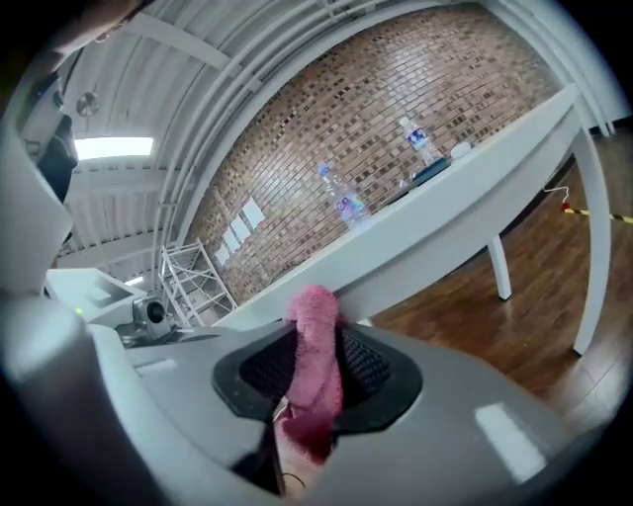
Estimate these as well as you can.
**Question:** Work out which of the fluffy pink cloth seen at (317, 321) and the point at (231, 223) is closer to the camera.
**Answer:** The fluffy pink cloth seen at (317, 321) sits closer.

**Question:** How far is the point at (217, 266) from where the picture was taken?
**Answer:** The point at (217, 266) sits about 6.8 ft away.

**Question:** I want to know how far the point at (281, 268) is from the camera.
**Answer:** It's roughly 5.2 ft from the lens.

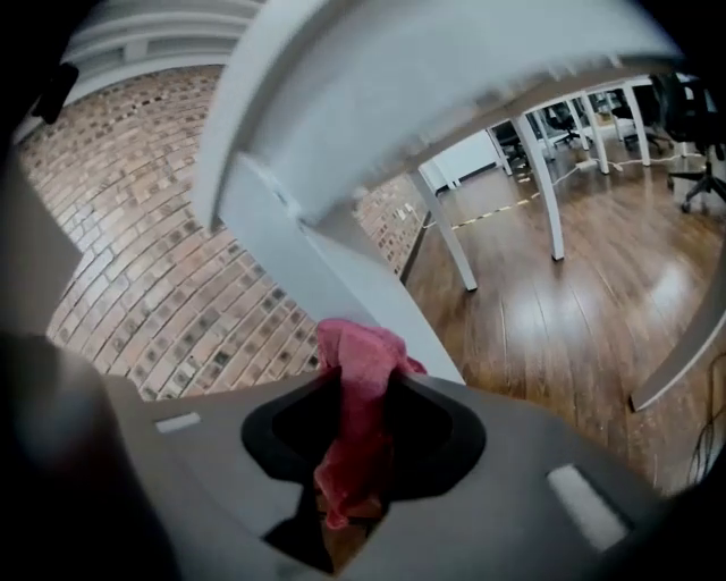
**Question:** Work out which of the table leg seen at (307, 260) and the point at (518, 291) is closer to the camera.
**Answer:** The table leg seen at (307, 260) sits closer.

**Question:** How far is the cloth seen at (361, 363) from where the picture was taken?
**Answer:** The cloth seen at (361, 363) sits about 0.3 ft away.

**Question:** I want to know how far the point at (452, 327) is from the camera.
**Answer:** It's roughly 2.6 ft from the lens.

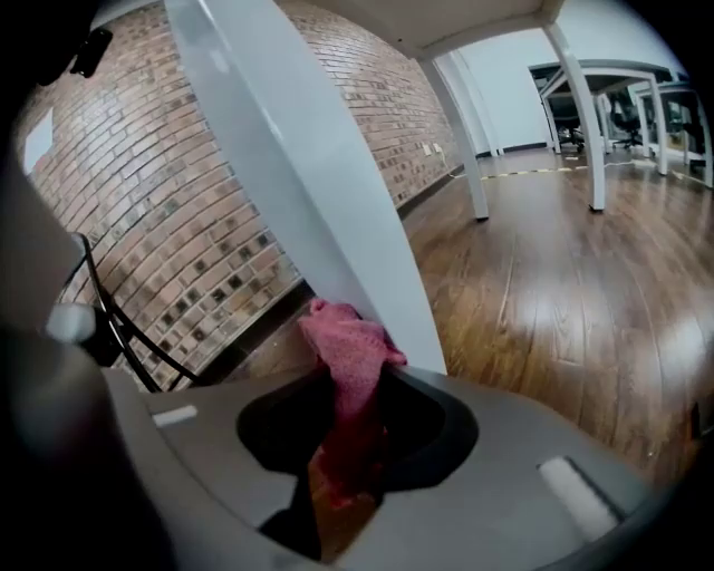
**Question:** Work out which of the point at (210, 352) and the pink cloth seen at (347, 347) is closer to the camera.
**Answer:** The pink cloth seen at (347, 347) sits closer.

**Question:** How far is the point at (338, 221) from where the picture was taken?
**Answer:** The point at (338, 221) sits about 0.2 ft away.

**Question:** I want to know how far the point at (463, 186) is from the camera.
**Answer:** It's roughly 3.8 ft from the lens.

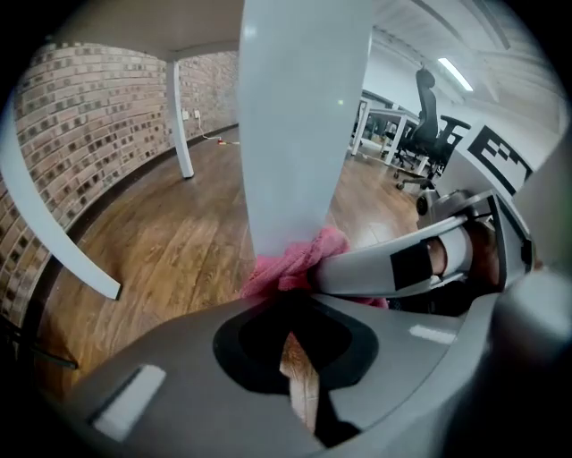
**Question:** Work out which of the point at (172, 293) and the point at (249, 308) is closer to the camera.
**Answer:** The point at (249, 308) sits closer.

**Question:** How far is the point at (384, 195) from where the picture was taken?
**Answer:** The point at (384, 195) sits about 2.6 ft away.

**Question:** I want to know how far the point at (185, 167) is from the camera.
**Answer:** It's roughly 2.2 ft from the lens.

